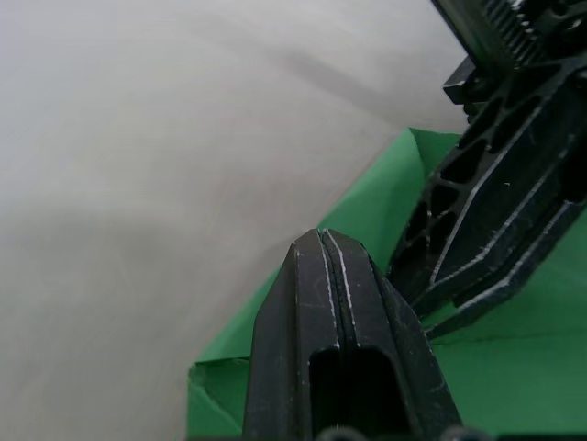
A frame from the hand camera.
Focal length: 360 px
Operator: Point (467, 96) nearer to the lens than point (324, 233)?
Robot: no
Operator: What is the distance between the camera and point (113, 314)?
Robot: about 10 cm
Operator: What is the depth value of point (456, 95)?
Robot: about 12 cm
